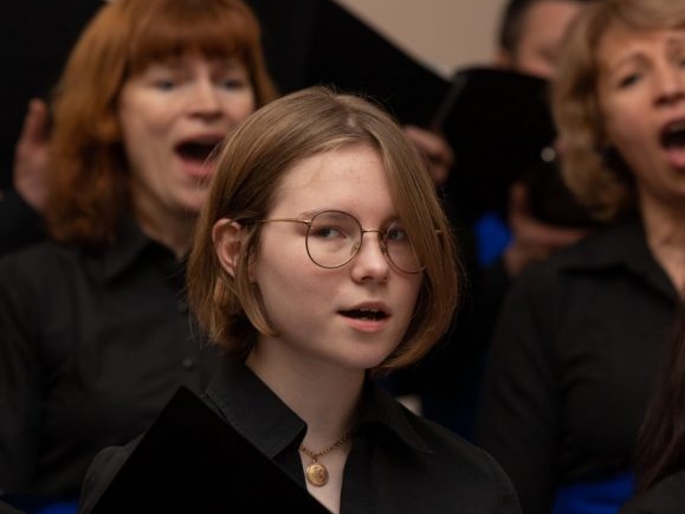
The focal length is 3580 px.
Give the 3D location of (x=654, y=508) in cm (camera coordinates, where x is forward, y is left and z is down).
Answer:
(490, -43, 34)

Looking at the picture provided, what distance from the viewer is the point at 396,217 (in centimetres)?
459

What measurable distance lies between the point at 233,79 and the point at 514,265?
1.43m

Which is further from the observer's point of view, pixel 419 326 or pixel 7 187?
pixel 7 187

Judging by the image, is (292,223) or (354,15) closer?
(292,223)

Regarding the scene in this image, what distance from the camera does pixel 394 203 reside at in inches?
180

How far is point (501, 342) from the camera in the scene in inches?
257

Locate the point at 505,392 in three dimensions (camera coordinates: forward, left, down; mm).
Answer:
(6400, -292, 242)

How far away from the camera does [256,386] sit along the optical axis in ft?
15.2

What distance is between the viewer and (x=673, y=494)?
16.3ft

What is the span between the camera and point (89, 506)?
4126 mm

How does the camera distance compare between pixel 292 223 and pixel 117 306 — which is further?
pixel 117 306

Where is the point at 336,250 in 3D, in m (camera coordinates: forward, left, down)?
(4.53, 0.01, -0.01)

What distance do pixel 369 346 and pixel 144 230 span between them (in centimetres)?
189

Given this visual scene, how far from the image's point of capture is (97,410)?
19.0 ft

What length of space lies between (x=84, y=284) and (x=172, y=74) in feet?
1.71

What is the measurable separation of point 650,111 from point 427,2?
413 cm

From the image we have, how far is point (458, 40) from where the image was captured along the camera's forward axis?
36.5 feet

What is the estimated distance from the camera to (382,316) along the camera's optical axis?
4.57 m

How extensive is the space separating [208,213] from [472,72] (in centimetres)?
265

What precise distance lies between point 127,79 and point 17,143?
1.62 feet
